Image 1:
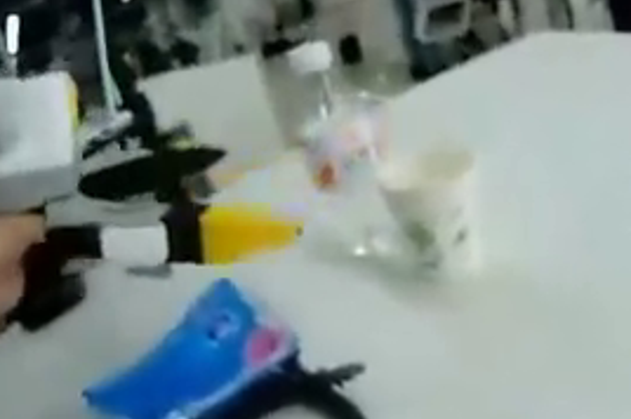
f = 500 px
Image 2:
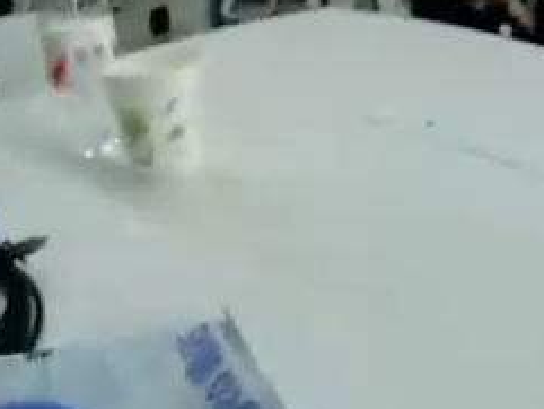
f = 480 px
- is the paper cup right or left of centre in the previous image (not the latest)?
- Right
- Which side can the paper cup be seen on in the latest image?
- Left
